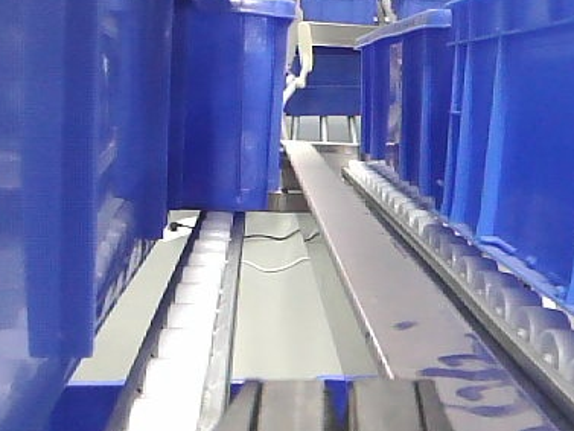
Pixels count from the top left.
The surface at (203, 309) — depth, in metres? 0.401
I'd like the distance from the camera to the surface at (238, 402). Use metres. 0.100
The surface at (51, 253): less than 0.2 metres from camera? No
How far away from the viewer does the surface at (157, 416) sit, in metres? 0.286
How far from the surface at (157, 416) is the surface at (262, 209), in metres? 0.381
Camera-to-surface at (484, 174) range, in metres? 0.458
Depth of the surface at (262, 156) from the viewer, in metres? 0.630
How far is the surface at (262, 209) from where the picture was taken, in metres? 0.658
